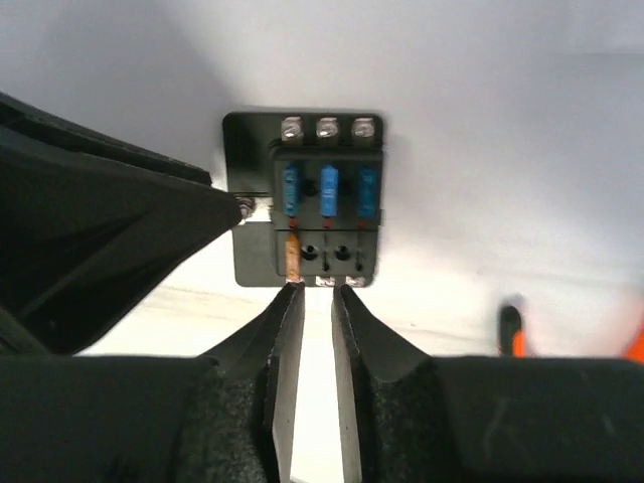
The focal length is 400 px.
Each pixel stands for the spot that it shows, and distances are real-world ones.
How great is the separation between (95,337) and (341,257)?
99mm

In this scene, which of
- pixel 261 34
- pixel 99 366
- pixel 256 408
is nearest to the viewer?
pixel 99 366

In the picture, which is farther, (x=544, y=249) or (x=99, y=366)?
(x=544, y=249)

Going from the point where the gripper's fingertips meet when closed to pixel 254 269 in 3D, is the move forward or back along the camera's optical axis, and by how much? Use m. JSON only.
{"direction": "forward", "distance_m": 0.050}

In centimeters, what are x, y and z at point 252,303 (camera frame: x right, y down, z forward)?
(-3.9, 3.2, 21.1)

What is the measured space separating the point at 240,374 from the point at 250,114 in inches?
5.08

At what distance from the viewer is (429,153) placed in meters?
0.178

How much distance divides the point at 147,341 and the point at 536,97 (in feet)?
0.758

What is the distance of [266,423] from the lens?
7.6 cm

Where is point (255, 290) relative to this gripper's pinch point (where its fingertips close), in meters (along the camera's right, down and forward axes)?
(-0.031, 0.006, 0.059)

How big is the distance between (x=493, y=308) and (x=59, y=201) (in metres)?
0.201

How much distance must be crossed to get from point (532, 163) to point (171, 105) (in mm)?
163

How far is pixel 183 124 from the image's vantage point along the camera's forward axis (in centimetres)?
17.2

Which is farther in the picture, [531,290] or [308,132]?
[531,290]

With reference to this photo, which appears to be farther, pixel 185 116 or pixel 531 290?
pixel 531 290

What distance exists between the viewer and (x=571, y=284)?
0.208 m

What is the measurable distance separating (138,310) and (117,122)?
9.9 cm

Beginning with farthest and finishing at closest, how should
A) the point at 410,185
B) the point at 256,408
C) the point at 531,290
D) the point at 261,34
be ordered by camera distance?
the point at 531,290 → the point at 410,185 → the point at 261,34 → the point at 256,408

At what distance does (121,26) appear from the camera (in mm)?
156

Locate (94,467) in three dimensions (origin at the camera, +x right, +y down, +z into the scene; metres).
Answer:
(-0.017, 0.016, 0.028)

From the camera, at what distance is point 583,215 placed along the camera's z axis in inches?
7.53

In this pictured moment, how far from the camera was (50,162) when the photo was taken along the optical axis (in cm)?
9.7

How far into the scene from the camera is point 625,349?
22.6 centimetres

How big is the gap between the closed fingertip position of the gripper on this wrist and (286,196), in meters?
0.041

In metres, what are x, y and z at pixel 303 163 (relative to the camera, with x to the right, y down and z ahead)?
(-0.009, -0.032, 0.160)

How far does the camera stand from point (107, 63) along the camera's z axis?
16.2 centimetres

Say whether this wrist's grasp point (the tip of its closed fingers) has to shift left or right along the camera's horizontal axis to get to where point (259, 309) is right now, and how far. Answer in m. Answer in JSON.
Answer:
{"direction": "left", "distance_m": 0.030}
